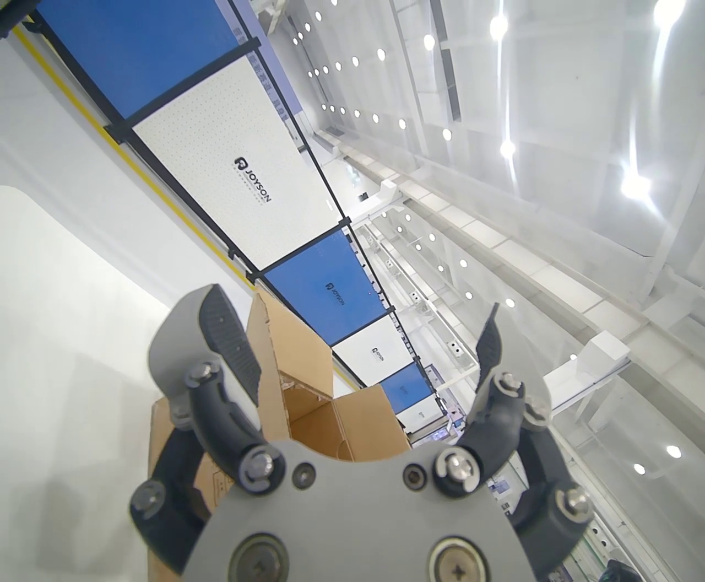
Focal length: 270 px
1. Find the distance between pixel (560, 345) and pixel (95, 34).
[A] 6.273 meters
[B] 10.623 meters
[B] 10.623 meters
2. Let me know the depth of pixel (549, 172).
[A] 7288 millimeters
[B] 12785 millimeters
[A] 7288 millimeters
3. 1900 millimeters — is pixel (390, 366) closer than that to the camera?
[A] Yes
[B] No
[B] No
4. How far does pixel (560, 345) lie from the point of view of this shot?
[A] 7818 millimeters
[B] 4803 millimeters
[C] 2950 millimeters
[A] 7818 millimeters
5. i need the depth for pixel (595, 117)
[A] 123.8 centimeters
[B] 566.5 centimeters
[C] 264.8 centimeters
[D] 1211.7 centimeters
[B] 566.5 centimeters
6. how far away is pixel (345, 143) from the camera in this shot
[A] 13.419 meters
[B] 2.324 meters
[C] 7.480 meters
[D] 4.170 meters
[A] 13.419 meters
